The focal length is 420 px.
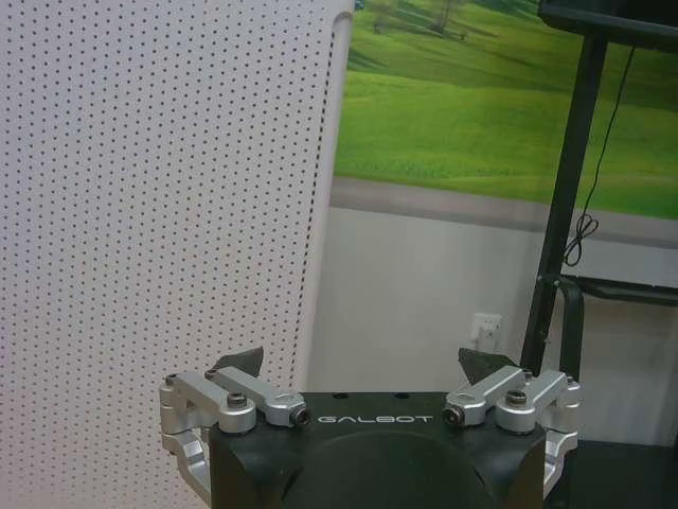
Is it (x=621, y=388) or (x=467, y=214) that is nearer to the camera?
(x=467, y=214)

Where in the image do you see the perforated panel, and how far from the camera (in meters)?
(160, 212), 0.647 meters

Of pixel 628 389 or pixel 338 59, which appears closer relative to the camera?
pixel 338 59

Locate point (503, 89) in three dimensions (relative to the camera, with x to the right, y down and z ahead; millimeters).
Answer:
(452, -474, 1152)

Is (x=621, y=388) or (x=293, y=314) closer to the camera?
(x=293, y=314)

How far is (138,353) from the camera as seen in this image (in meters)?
0.678

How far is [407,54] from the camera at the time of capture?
1.131 m

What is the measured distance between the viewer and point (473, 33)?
1.128m

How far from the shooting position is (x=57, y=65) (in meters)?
0.609

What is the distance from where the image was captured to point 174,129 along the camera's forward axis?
2.068ft

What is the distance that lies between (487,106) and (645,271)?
2.276ft

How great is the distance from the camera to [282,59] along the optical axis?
62.3cm

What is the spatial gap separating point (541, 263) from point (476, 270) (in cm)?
18.2

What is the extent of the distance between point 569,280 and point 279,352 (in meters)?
0.768

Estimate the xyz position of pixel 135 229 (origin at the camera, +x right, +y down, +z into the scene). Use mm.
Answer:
(-322, -48, 649)

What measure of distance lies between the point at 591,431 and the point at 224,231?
4.313ft

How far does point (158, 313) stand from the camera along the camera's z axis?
0.670 meters

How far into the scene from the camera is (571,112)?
1053 mm
